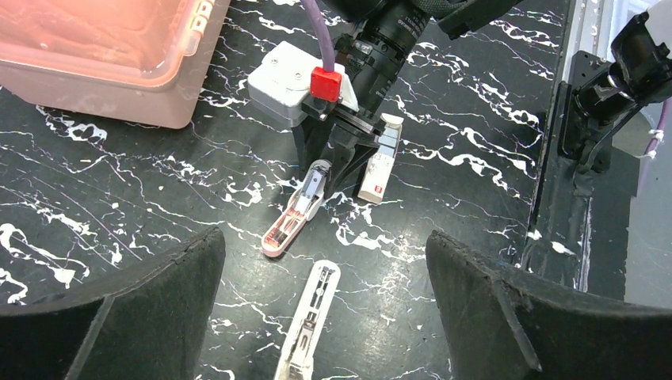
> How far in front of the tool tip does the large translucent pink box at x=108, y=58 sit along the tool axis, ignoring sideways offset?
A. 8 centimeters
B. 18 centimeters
B
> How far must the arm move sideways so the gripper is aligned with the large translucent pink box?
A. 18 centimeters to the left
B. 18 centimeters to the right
A
